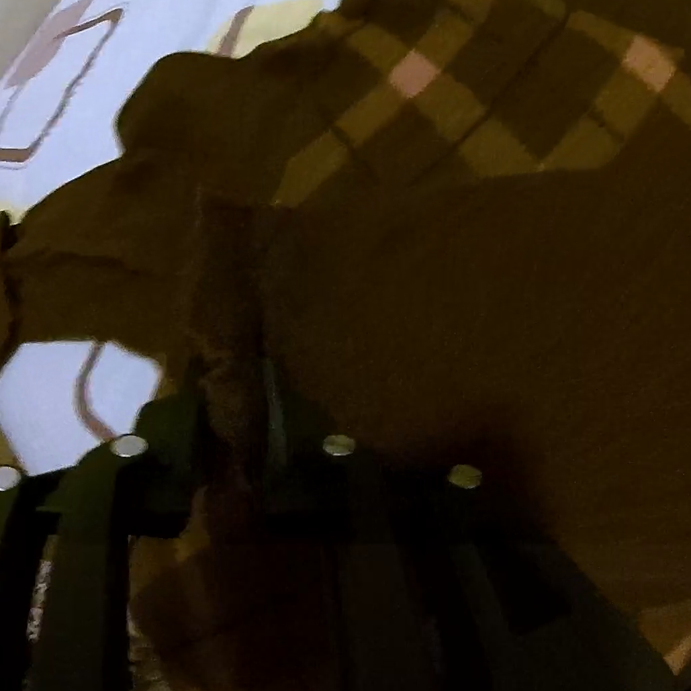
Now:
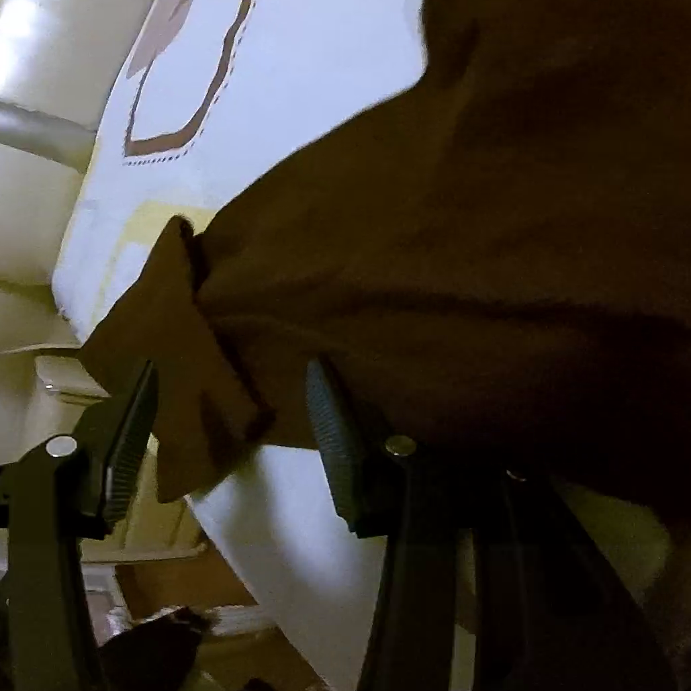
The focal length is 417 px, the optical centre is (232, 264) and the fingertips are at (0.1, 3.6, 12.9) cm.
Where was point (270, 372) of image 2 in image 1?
[29, 300]
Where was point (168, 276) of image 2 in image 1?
out of view
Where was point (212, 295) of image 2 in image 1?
[8, 257]
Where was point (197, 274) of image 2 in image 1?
[3, 246]
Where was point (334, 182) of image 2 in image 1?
[74, 207]
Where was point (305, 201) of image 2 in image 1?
[60, 214]
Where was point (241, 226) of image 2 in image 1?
[31, 220]
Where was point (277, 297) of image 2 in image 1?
[36, 261]
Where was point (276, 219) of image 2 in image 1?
[45, 222]
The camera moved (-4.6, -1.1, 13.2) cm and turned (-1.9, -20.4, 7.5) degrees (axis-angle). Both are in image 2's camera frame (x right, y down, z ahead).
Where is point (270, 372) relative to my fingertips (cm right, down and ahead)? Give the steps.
Match in image 1: (29, 300)
Lens distortion: too large to triangulate
Estimated depth ≈ 13.3 cm
Right of the camera = (x − centre x) × depth ÷ focal length = (270 − 232) × 13.3 ÷ 417 = 1.2 cm
Down from the camera = (y − centre y) × depth ÷ focal length = (372 − 264) × 13.3 ÷ 417 = 3.4 cm
Offset = (right, down, depth) − fingertips = (1.2, 3.4, 13.3) − (0.1, 3.6, 12.9) = (1.1, -0.2, 0.4) cm
If I closed now, would that point be between the fingertips? yes
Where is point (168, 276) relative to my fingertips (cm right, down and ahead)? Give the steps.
Match in image 1: out of view, so can't triangulate
Estimated depth ≈ 18.3 cm
Right of the camera = (x − centre x) × depth ÷ focal length = (168 − 232) × 18.3 ÷ 417 = -2.8 cm
Down from the camera = (y − centre y) × depth ÷ focal length = (276 − 264) × 18.3 ÷ 417 = 0.5 cm
Offset = (right, down, depth) − fingertips = (-2.8, 0.5, 18.3) − (0.1, 3.6, 12.9) = (-2.9, -3.1, 5.4) cm
If I closed now, would that point be between the fingertips? no
